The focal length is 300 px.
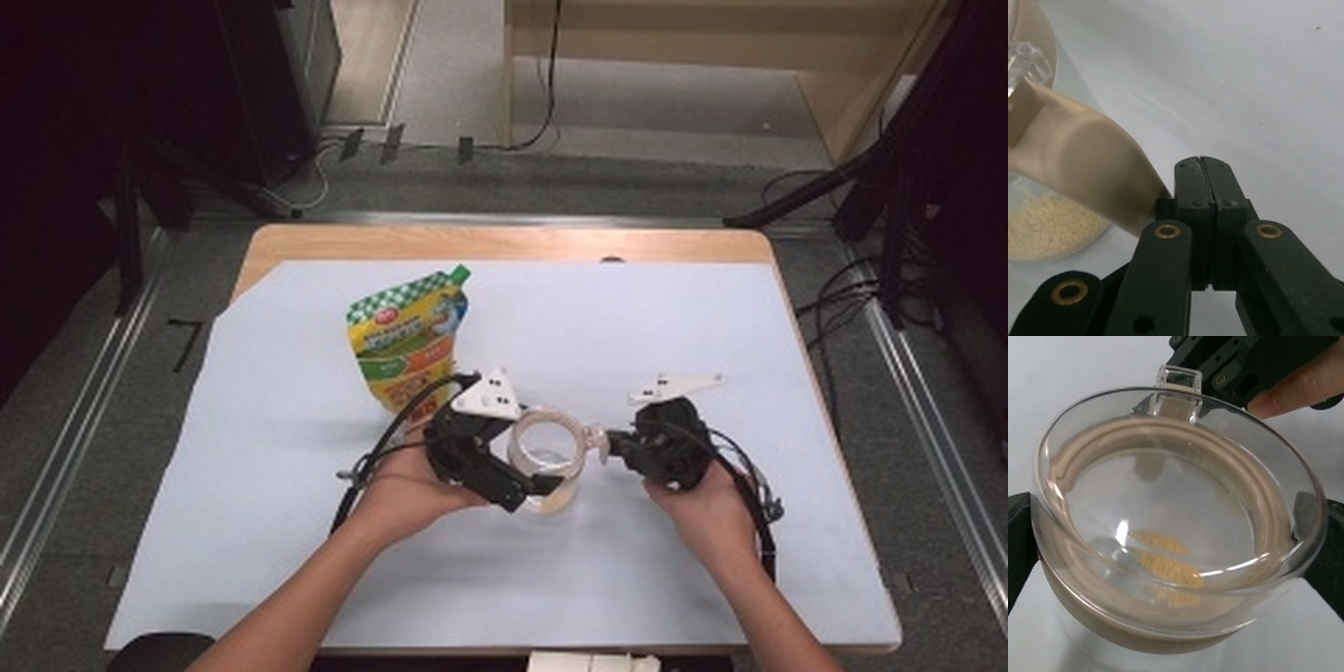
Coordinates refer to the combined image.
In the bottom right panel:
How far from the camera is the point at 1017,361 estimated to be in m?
0.253

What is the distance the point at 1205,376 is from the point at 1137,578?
0.118 metres

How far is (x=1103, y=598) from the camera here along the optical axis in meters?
0.075

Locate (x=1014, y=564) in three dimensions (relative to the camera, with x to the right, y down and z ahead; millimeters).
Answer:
(-45, 17, 79)

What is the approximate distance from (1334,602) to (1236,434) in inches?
2.52

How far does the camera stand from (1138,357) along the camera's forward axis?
29.5 centimetres

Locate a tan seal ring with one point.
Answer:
(1172,476)

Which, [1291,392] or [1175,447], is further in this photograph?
[1291,392]

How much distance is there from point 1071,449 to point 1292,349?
0.352ft

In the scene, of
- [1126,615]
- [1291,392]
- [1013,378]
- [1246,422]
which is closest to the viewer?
[1126,615]

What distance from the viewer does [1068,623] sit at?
151mm

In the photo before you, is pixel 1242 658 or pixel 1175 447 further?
pixel 1242 658

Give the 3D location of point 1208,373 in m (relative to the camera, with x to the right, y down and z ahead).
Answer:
(0.016, -0.065, 0.155)

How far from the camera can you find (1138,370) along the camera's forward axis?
284 millimetres

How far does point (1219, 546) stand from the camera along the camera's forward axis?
0.096m

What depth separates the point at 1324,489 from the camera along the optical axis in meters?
0.252

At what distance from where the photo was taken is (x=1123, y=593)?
0.075 metres

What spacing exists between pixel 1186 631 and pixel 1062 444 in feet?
0.224
